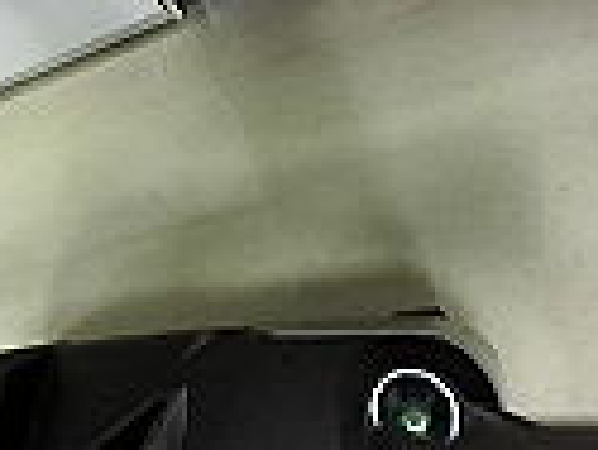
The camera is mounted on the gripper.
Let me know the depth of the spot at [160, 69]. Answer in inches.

about 31.8 in

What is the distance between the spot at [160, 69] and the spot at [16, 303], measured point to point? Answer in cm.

about 51.3 cm

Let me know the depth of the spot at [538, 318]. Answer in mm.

about 543 mm

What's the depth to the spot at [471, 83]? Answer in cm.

about 65.2 cm

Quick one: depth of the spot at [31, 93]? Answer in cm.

about 88.5 cm

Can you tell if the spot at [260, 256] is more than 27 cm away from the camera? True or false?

true

